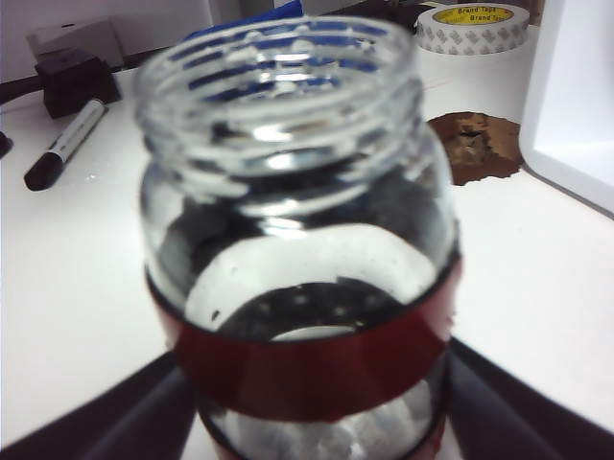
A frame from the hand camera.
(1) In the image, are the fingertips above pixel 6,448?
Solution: Yes.
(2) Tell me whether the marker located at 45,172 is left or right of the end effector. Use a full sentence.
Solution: To grasp the marker located at 45,172, the jaws have to slide left.
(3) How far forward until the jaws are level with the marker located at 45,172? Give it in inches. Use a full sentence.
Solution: The forward offset of the marker located at 45,172 from the gripper's fingertips along the tool axis is 8.5 in.
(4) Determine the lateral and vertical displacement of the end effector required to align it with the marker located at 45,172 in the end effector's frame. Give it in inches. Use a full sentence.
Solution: The alignment correction needed for the marker located at 45,172 in the tool frame is 7.2 in left and 1.8 in down.
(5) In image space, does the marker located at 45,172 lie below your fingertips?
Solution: No.
